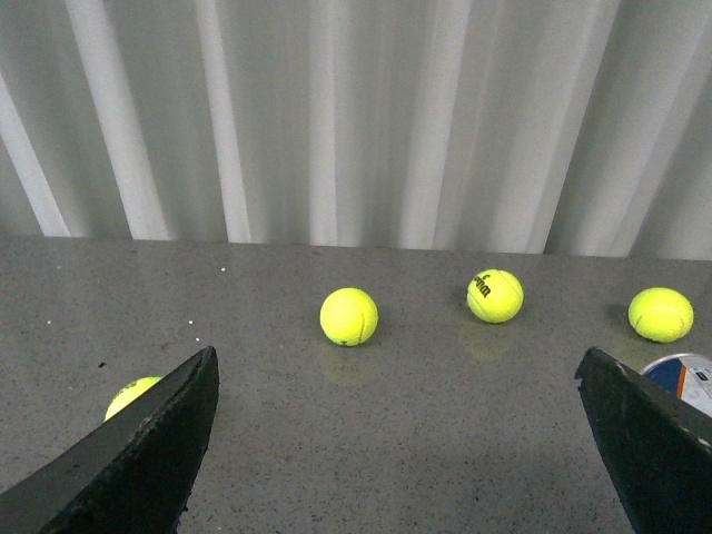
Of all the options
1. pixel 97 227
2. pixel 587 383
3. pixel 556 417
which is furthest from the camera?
pixel 97 227

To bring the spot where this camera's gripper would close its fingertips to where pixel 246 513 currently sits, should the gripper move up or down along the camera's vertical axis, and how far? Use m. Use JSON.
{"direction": "down", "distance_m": 0.167}

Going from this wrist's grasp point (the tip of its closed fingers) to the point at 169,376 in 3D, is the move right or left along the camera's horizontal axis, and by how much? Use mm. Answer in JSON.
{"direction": "left", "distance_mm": 45}

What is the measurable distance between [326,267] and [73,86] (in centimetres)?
43.4

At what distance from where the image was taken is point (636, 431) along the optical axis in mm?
82

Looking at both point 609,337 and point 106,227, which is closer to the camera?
point 609,337

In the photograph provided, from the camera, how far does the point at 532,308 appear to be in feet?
2.001

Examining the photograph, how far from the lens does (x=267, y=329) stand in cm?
54.0

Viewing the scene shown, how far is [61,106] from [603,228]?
33.12 inches

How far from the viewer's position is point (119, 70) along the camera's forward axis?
58.5 centimetres

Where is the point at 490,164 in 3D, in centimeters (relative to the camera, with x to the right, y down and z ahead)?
(20.2, -16.4, 66.5)

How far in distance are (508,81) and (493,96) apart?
26mm

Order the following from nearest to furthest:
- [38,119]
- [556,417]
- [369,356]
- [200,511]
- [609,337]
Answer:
[200,511]
[556,417]
[369,356]
[609,337]
[38,119]

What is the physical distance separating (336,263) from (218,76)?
1.007 feet

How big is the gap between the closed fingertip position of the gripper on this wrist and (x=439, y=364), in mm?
420

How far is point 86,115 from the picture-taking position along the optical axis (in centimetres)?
63.6

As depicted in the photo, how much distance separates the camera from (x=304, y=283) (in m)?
0.633

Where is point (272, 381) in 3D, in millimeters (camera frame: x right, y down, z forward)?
(-88, 113, 468)

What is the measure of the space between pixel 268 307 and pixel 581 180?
20.20 inches

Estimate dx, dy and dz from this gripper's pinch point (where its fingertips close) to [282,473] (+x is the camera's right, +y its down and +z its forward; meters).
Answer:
(-0.071, 0.149, 0.276)

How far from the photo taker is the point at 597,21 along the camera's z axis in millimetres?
548

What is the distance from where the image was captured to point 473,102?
61.7 cm

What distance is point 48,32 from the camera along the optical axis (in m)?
0.574

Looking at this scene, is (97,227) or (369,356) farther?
(97,227)

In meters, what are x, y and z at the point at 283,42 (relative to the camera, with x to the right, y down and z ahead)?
(-0.094, -0.301, 0.577)

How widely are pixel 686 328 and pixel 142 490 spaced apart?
24.87 inches
